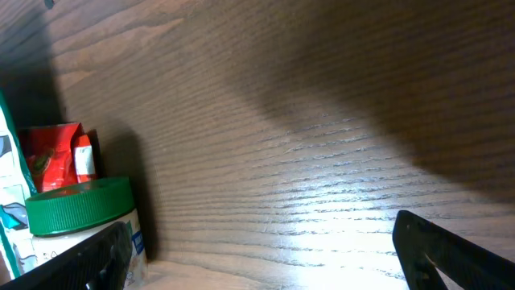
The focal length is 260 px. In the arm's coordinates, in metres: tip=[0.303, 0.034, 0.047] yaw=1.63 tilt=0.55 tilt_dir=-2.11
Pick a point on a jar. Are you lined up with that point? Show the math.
Jar: pixel (74, 210)
Going straight down, the gripper lands at: (303, 192)
Gap right in the picture ≈ -0.135 m
Gap up in the picture ≈ -0.018 m
Picture right, in the arm's axes = (cos(yaw), sin(yaw)) = (cos(1.63), sin(1.63)) = (-0.059, 0.998)
Picture up, in the arm's axes = (-sin(yaw), cos(yaw)) = (-0.998, -0.059)
Move = gap right · picture right + gap up · picture up = -0.135 · (-0.059, 0.998) + (-0.018) · (-0.998, -0.059) = (0.026, -0.134) m
Goal = tip + move = (0.303, 0.034) + (0.026, -0.134) = (0.329, -0.100) m
Length of the move = √(0.026² + (-0.134)²) = 0.136 m
Lined up (within 0.02 m)? 0.136 ≥ 0.02, so no
